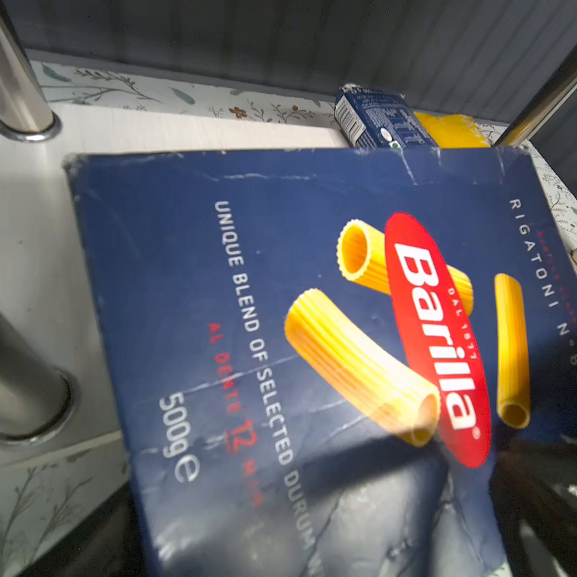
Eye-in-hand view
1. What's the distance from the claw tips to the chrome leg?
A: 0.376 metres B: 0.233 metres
B: 0.233 metres
